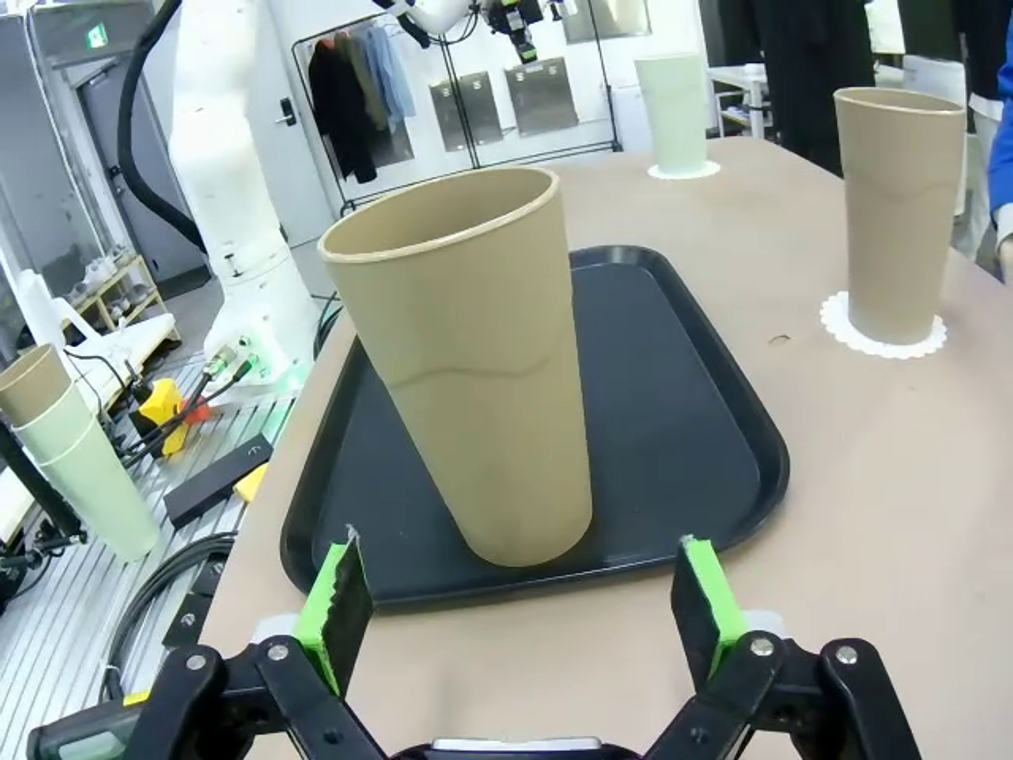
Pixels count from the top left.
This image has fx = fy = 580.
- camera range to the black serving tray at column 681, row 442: 30 cm
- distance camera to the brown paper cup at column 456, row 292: 17 cm
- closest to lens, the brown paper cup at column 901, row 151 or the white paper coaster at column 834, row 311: the brown paper cup
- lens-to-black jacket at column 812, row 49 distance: 156 cm
